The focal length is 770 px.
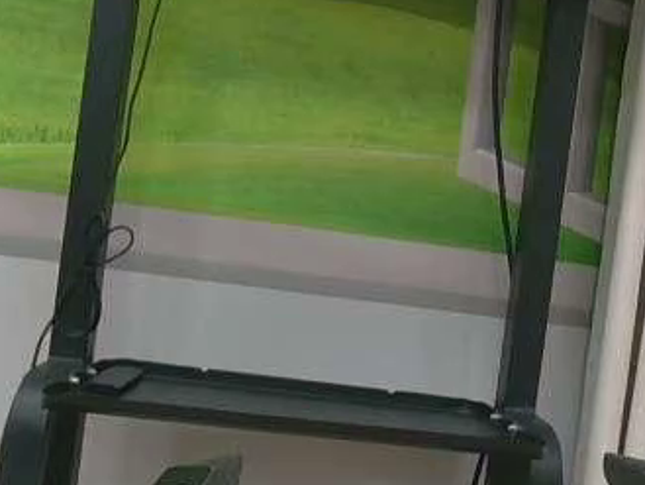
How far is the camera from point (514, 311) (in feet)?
2.983

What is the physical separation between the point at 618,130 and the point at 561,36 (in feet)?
0.471

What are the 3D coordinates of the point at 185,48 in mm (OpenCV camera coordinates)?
(-175, -249, 1027)

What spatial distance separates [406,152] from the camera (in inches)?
40.35

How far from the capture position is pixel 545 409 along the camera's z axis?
1016 millimetres

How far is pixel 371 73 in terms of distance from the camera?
1.028m

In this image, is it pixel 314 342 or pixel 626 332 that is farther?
pixel 314 342

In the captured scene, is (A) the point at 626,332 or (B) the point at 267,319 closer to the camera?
(A) the point at 626,332

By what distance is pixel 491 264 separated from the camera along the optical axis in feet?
3.352

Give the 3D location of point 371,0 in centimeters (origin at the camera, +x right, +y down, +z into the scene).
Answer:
(6.6, -31.6, 103.1)

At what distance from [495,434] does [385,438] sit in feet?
0.378

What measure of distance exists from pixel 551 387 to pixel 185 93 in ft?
2.051

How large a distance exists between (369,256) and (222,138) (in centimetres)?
24.5

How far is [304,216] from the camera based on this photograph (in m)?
1.022

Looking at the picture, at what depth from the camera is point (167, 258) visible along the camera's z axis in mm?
1021

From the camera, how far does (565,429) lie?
1012 mm

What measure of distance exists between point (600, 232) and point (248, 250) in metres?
0.476

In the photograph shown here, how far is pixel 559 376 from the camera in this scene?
1019mm

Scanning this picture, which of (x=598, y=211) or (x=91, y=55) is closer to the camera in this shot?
(x=91, y=55)

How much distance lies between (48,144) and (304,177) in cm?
33.0

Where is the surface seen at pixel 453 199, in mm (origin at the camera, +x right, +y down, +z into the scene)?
(176, -56, 1024)
